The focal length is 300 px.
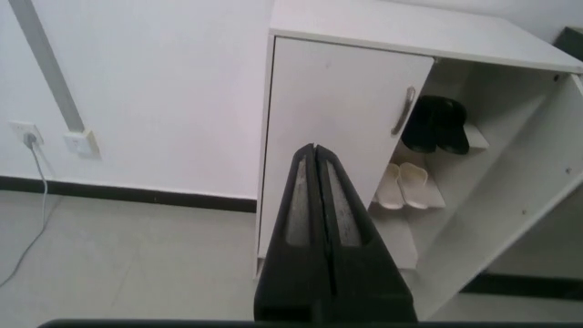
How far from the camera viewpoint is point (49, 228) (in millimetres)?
947

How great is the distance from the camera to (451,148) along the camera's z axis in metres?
0.601

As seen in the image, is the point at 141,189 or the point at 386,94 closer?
the point at 386,94

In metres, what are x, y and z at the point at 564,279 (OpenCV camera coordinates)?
(0.861, 0.350, 0.935)

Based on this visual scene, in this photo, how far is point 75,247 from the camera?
0.913 metres

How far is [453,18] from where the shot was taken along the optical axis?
1.910 ft

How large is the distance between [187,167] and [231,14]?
48.7 centimetres

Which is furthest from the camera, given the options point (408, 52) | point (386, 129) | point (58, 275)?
point (58, 275)

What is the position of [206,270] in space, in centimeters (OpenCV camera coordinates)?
(-25.7, 31.2, 91.1)

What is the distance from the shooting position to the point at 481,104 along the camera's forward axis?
678mm

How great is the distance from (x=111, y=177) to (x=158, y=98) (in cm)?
37.0

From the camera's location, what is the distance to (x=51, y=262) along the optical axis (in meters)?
0.873

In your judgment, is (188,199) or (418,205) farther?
(188,199)

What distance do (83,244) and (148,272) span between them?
0.768ft

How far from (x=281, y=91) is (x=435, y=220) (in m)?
0.590

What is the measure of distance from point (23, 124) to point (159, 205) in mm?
444

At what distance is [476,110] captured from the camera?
689 mm

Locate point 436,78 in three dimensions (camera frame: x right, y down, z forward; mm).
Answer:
(368, -224, 750)

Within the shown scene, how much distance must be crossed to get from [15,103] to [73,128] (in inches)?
6.06

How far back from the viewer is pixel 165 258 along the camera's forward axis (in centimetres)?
92.0

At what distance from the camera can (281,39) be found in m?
0.411

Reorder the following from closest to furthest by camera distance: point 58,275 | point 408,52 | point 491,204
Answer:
point 408,52 < point 491,204 < point 58,275

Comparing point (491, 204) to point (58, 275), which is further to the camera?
point (58, 275)
